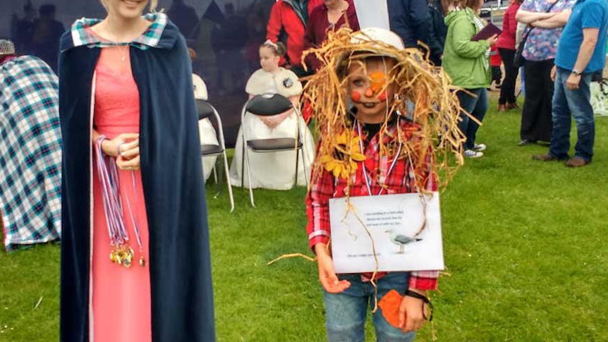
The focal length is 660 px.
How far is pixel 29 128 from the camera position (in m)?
5.02

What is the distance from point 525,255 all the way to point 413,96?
298 centimetres

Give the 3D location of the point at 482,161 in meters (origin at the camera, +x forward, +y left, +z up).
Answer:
(7.31, -1.97, 0.11)

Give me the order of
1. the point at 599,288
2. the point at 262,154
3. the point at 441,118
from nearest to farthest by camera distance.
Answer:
the point at 441,118 → the point at 599,288 → the point at 262,154

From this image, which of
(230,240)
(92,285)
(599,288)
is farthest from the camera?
(230,240)

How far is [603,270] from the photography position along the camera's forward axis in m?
4.40

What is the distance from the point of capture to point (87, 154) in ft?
8.73

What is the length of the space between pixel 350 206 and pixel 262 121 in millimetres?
4789

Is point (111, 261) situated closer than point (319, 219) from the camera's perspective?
No

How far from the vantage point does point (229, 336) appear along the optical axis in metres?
3.73

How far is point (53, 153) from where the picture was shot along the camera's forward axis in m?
5.14

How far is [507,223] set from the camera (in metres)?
5.34

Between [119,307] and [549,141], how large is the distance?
21.4ft

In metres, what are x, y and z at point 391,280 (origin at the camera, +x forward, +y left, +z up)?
(2.19, -0.29, -0.36)

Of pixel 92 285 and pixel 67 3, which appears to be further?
pixel 67 3

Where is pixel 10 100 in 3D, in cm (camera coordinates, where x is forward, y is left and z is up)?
(494, 225, 54)

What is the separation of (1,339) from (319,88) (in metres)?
2.79

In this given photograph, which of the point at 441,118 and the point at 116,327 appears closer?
the point at 441,118

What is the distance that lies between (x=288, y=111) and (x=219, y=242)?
192 cm

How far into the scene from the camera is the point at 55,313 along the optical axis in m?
4.10

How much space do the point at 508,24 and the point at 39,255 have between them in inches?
293

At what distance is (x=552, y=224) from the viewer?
527cm

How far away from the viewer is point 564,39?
6.61 metres
